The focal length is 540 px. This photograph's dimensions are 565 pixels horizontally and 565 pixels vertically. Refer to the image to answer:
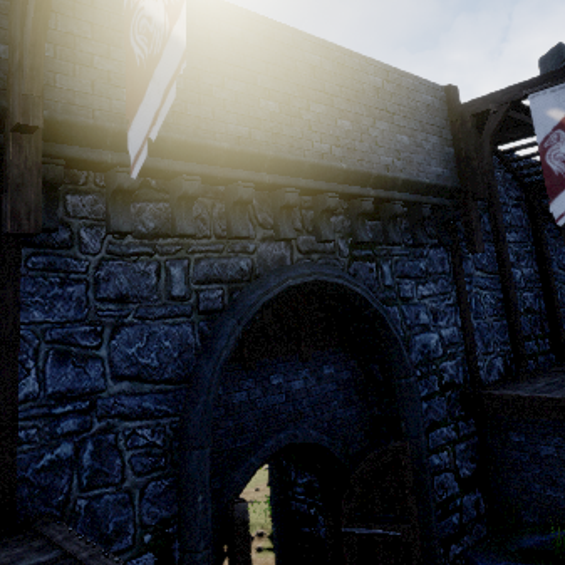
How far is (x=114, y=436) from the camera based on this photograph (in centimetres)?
689

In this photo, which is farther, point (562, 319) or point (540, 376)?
point (562, 319)

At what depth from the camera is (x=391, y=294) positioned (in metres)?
11.0

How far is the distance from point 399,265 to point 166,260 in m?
5.53

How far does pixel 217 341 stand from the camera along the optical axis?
25.7ft

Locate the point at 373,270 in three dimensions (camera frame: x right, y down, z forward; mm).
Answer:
(1750, -295, 10694)

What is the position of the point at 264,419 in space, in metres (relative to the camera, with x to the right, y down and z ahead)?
(-0.35, 2.29, 9.77)

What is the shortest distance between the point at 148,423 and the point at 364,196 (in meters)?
5.59

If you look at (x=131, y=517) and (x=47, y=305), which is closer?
(x=47, y=305)

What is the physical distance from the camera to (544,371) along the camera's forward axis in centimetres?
1445

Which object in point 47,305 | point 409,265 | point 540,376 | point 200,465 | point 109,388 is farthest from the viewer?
point 540,376

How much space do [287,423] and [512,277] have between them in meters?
7.54

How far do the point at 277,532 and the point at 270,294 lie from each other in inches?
295

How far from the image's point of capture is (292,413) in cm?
1023

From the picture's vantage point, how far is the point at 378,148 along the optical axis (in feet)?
34.2

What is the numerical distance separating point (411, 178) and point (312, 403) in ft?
15.9

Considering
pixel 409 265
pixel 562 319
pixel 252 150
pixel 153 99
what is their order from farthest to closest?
pixel 562 319 → pixel 409 265 → pixel 252 150 → pixel 153 99

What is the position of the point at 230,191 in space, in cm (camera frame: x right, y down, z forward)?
(-82, -144, 821)

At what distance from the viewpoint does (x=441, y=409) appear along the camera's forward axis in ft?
38.5

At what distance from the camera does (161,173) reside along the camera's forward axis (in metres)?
7.23

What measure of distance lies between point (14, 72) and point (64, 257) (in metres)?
2.26

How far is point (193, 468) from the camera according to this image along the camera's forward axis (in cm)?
739

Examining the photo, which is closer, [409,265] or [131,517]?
[131,517]
